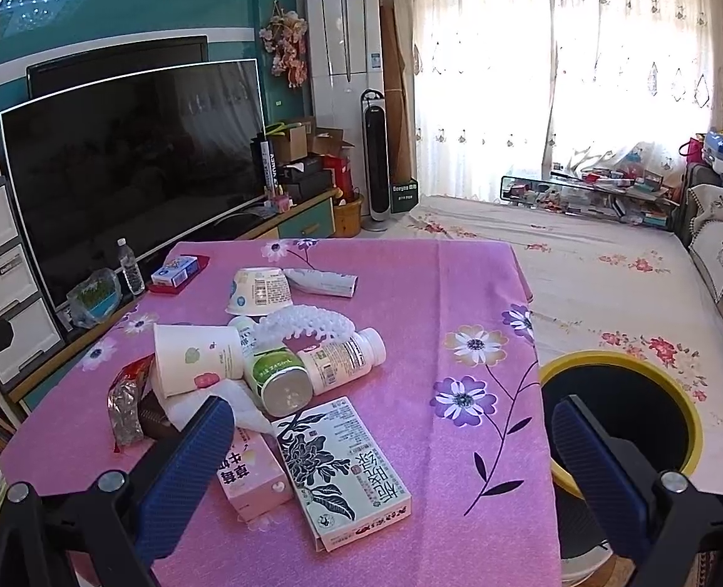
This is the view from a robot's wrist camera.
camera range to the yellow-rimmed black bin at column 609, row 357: 43 cm
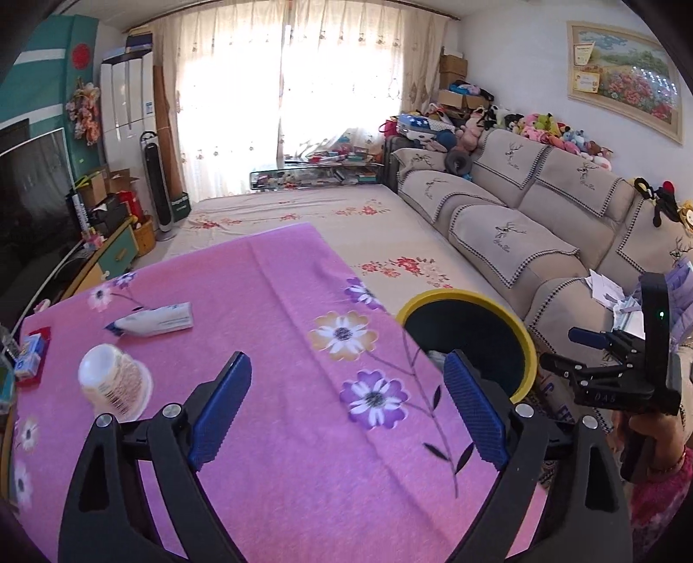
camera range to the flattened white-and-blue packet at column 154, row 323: 26 cm
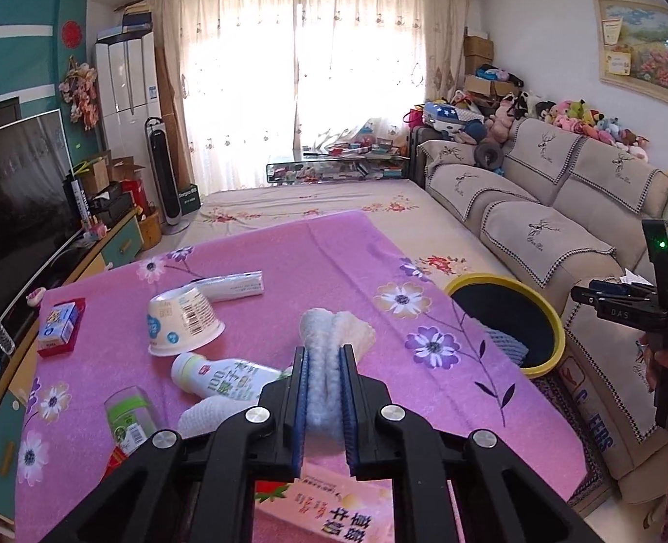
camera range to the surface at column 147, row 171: 194 cm
